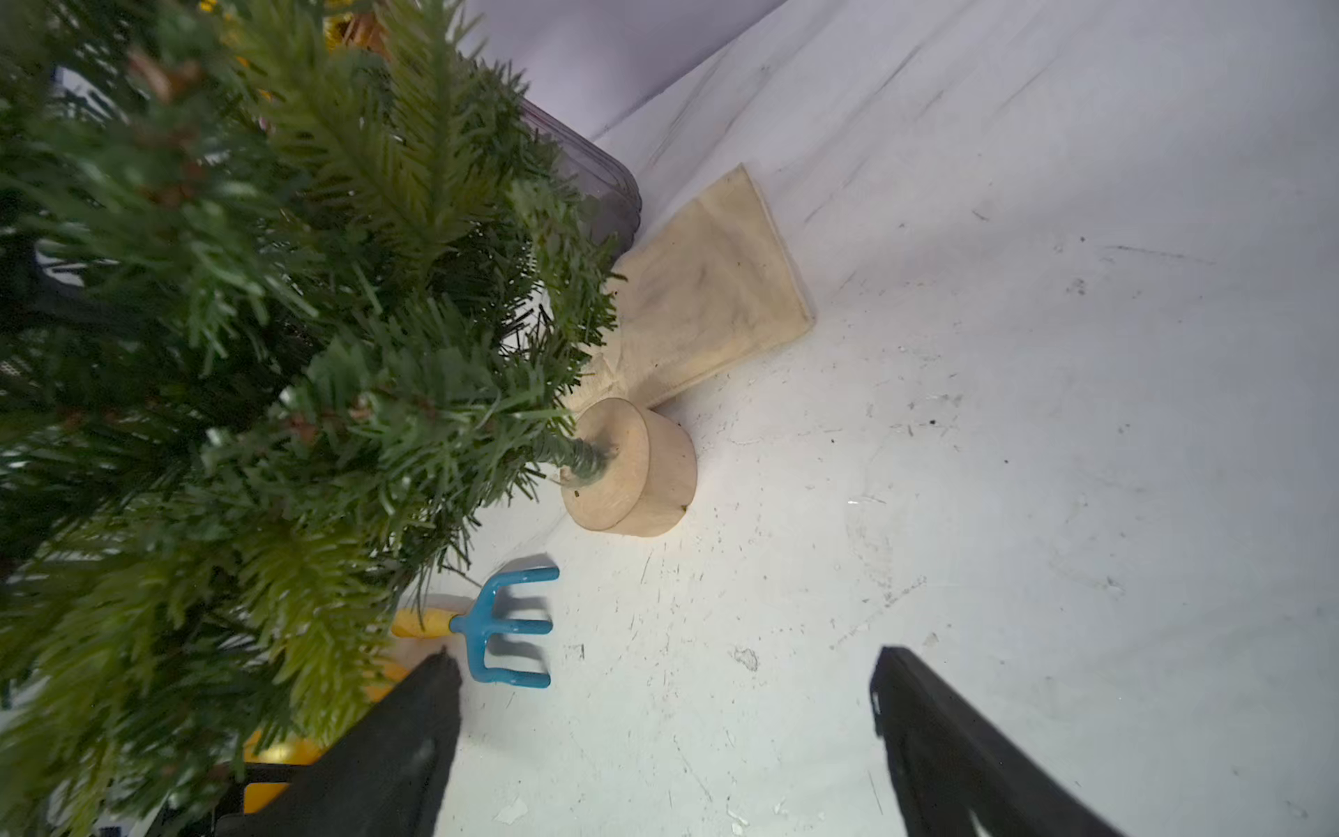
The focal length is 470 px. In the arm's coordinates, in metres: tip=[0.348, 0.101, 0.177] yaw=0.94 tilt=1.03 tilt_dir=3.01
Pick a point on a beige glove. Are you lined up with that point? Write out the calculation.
Beige glove: pixel (710, 288)
Going straight down, the gripper lands at: (890, 646)
Error right in the picture: about -0.080 m
Error up in the picture: about 0.209 m
Picture right, in the arm's axes = (cos(yaw), sin(yaw)) = (cos(0.94), sin(0.94)) = (0.590, 0.808)
Picture up, in the arm's axes = (-sin(yaw), cos(yaw)) = (-0.808, 0.590)
Move = error right * picture right + error up * picture up = -0.080 * (0.590, 0.808) + 0.209 * (-0.808, 0.590) = (-0.216, 0.059) m
New position = tip + move = (0.348, 0.101) + (-0.216, 0.059) = (0.132, 0.160) m
Length of the move = sqrt((-0.216)^2 + 0.059^2) = 0.224 m
Lined up (within 0.02 m)? 0.224 >= 0.02, so no
